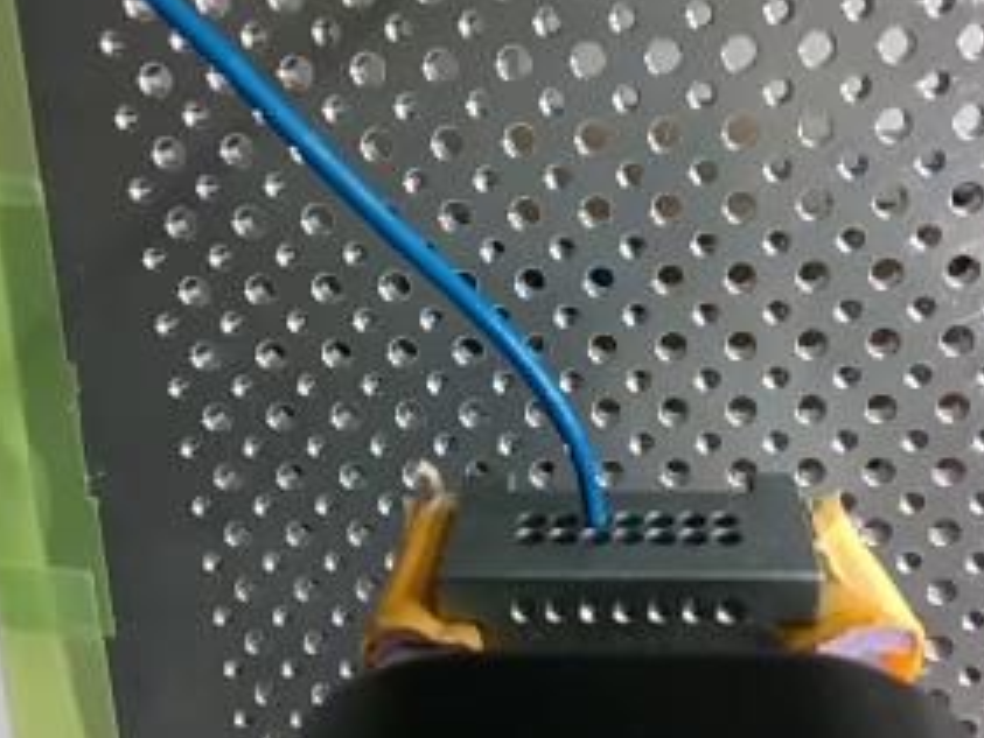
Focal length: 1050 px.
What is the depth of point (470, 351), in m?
0.315
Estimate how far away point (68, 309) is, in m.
0.317
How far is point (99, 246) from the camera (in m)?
0.310
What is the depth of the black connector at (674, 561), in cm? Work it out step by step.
Actual span ≈ 4.0 cm
Endpoints: (446, 561), (817, 561)
Apparent span = 817 − 446 = 371 px
Depth = focal length × actual span / apparent span = 1050 × 4.0 / 371 = 11.3 cm
